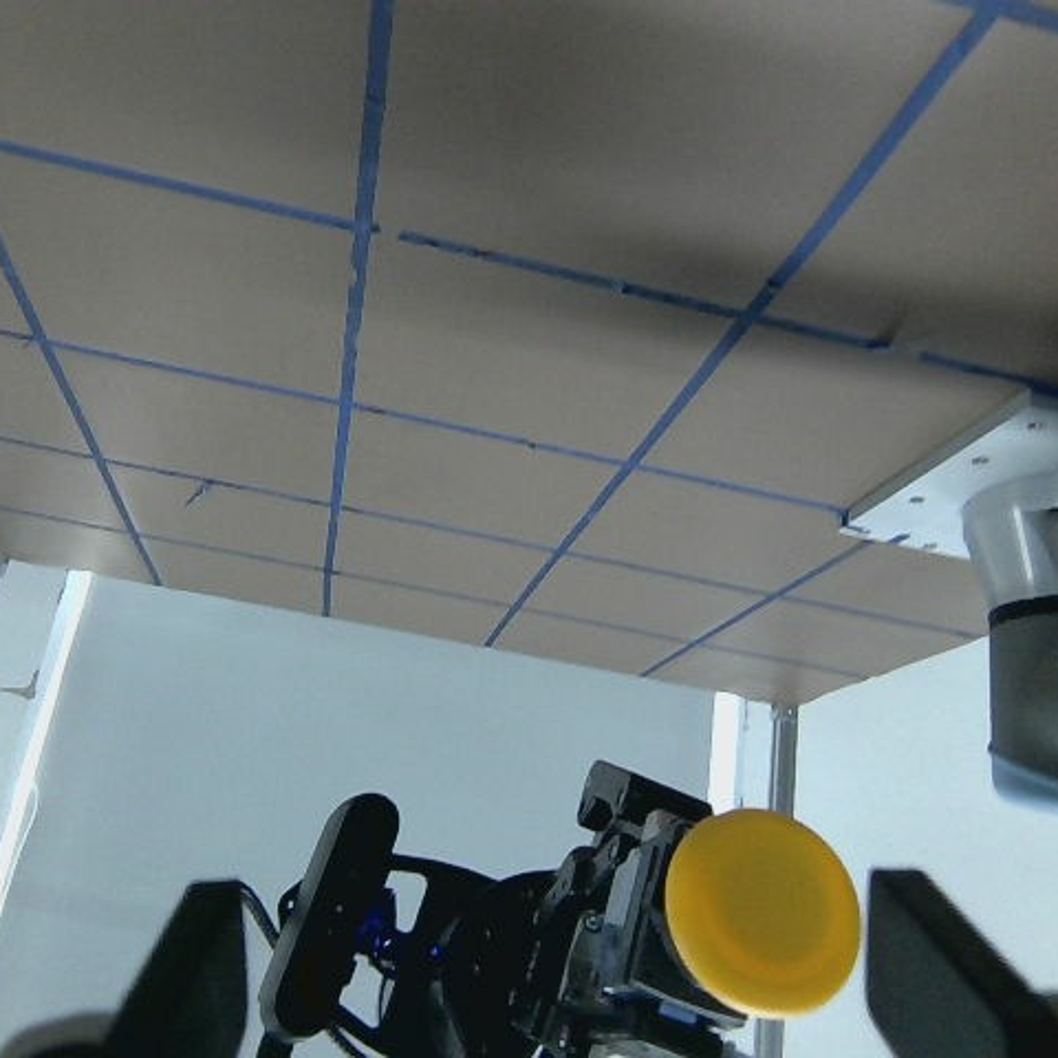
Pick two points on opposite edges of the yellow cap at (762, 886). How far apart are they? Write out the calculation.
Physical span ≈ 4.8 cm
Edge pixels: (762, 812), (762, 1015)
Span in pixels = 1015 − 812 = 203 px
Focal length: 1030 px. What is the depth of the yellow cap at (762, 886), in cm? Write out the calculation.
Depth = focal length × physical span ÷ span in pixels = 1030 × 4.8 ÷ 203 = 24.4 cm
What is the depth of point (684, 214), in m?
0.552
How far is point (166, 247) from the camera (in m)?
0.656
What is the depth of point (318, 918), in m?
0.382
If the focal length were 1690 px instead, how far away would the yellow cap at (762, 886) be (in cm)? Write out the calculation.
Depth = focal length × physical span ÷ span in pixels = 1690 × 4.8 ÷ 203 = 40.0 cm
